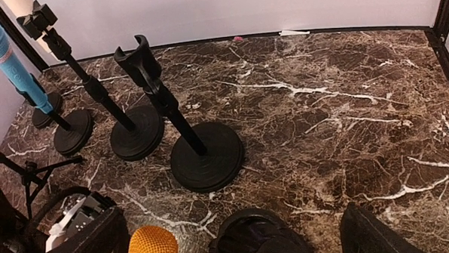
- If this image is rotated 90 degrees counterclockwise, would the orange mic end up below or above the gripper?
- Below
- Does the orange mic come before or after the image centre in a left-to-right scan?
- Before
